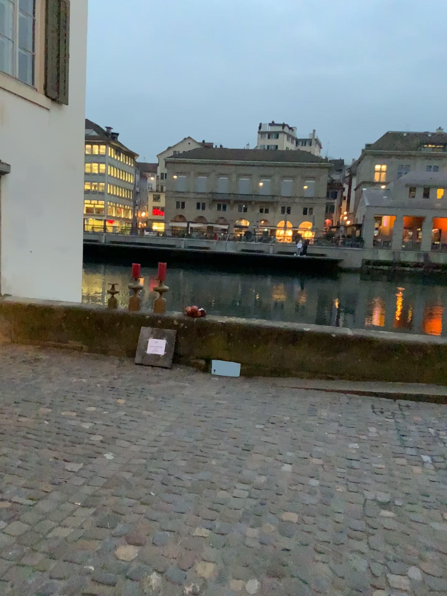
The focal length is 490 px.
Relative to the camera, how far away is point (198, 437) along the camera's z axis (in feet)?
11.8

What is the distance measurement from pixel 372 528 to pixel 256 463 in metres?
0.90

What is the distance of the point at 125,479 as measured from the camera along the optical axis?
2.87m

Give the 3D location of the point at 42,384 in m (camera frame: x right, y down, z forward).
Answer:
(-1.71, 0.88, 4.67)

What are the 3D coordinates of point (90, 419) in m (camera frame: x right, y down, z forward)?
(-1.03, 0.99, 3.84)

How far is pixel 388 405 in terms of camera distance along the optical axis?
191 inches

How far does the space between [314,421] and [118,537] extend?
7.32ft

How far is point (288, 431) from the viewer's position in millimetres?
3846

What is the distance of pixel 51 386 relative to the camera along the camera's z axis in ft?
15.1

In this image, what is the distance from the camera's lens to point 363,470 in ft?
10.4

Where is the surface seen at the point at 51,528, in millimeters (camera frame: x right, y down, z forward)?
(-809, 1119, 2326)

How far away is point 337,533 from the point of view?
95.0 inches

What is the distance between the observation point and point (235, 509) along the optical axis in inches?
101

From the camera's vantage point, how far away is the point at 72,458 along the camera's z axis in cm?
312

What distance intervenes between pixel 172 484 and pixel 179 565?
76cm
